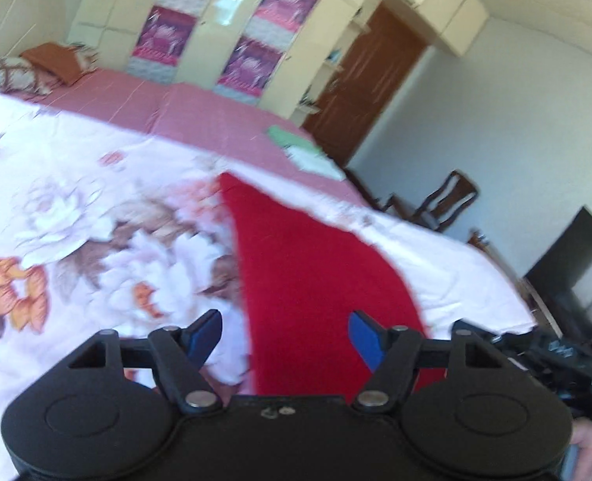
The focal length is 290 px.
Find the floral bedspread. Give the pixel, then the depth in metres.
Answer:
(80, 224), 0.175 metres

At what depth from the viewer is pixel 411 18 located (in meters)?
2.10

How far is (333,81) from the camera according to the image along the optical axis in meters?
2.63

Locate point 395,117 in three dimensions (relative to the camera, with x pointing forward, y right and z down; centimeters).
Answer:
(299.4, 114.8, -140.9)

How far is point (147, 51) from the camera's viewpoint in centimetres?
159.2

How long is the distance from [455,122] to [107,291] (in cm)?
295.8

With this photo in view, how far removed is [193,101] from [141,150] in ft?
3.93

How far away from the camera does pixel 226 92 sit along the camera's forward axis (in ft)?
6.70

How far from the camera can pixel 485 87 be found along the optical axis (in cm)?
201.9

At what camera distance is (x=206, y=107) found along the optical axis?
1.28 metres

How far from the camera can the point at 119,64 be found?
1563 millimetres

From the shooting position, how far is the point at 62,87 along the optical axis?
2.794 feet

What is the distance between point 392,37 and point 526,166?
188.7cm

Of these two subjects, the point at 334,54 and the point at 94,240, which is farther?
the point at 334,54

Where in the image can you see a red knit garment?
(315, 278)

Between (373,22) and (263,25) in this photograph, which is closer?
(263,25)

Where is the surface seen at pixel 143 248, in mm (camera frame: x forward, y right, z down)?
(195, -113, 6)

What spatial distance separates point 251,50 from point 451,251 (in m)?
2.08

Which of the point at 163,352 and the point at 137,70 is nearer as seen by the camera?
the point at 163,352
